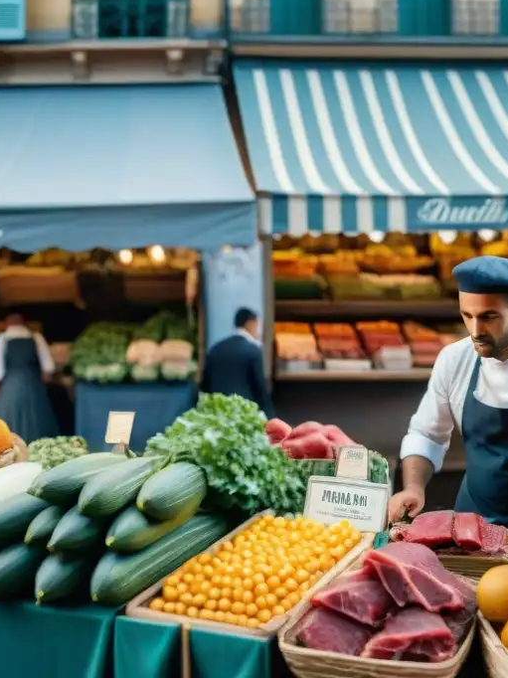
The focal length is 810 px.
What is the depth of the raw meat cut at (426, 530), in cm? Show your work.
Endpoints: (392, 530), (452, 528)
Real span ≈ 24.1 cm
Apparent span = √((452 - 392)² + (530 - 528)²) = 60 px
Distance from the camera = focal length · real span / apparent span = 810 · 24.1 / 60 = 325.4 cm
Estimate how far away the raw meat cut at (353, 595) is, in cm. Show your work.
Endpoints: (328, 584), (393, 608)
Real span ≈ 23.4 cm
Apparent span = √((393 - 328)² + (608 - 584)²) = 69 px
Distance from the camera = focal length · real span / apparent span = 810 · 23.4 / 69 = 274.7 cm
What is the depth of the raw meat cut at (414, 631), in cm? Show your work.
Endpoints: (365, 644), (456, 649)
Real span ≈ 28.4 cm
Apparent span = √((456 - 365)² + (649 - 644)²) = 91 px
Distance from the camera = focal length · real span / apparent span = 810 · 28.4 / 91 = 252.8 cm
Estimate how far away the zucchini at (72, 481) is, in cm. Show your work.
Endpoints: (28, 491), (127, 458)
Real span ≈ 41.6 cm
Apparent span = √((127 - 28)² + (491 - 458)²) = 104 px
Distance from the camera = focal length · real span / apparent span = 810 · 41.6 / 104 = 324.0 cm
